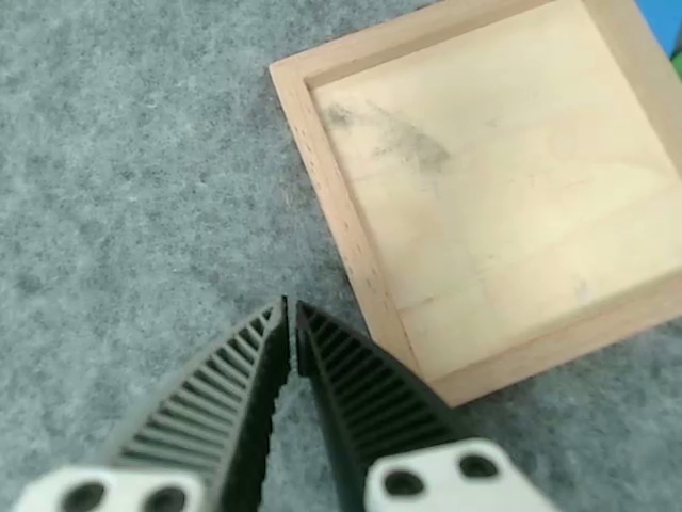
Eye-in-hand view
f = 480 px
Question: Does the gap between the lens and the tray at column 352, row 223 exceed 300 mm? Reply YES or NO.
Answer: NO

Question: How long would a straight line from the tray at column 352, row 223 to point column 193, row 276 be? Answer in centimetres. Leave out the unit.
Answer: 4.9

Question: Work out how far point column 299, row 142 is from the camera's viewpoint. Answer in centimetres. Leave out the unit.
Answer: 14.6

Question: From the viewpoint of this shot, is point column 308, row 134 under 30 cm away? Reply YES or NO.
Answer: YES

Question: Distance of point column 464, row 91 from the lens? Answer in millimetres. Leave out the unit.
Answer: 149

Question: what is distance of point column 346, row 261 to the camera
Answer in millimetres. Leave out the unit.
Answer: 141

